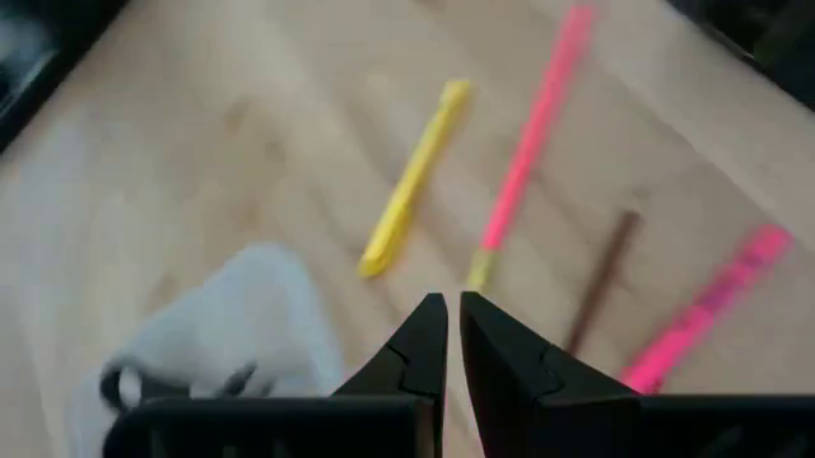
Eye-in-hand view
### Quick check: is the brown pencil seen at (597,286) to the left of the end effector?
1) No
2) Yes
1)

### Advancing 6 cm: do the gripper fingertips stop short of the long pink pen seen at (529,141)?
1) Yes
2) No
1)

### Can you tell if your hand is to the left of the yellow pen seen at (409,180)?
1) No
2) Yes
1)

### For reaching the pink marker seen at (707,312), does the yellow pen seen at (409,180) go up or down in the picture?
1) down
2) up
1)

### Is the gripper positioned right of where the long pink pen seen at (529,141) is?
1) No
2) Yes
1)

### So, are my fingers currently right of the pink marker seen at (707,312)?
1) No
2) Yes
1)

